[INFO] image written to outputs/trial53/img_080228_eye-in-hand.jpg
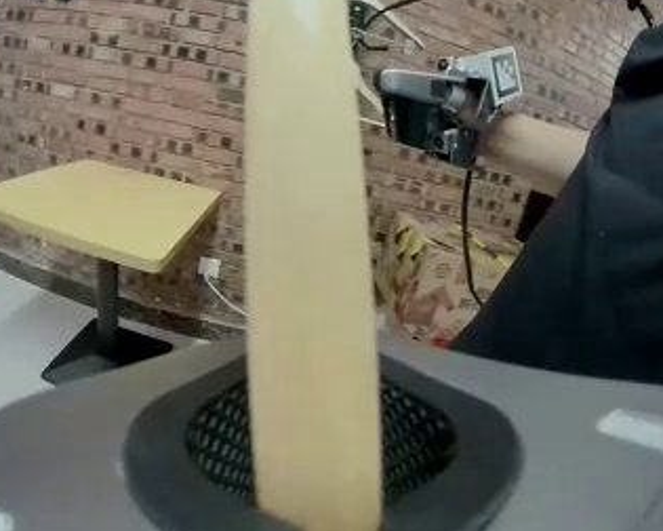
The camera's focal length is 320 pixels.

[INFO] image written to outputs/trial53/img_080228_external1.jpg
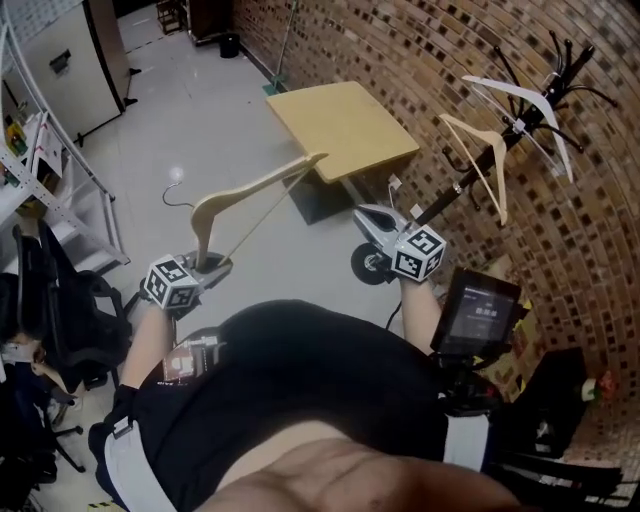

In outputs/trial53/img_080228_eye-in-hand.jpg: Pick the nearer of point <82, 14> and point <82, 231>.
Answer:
Point <82, 231>
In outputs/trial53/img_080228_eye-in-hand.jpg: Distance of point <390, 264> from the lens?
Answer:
About 122.1 centimeters
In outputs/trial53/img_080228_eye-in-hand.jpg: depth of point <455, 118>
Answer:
About 33.0 centimeters
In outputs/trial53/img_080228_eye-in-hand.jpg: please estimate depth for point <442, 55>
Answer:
About 99.2 centimeters
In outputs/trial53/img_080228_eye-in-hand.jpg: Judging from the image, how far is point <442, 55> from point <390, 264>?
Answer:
About 82.5 centimeters
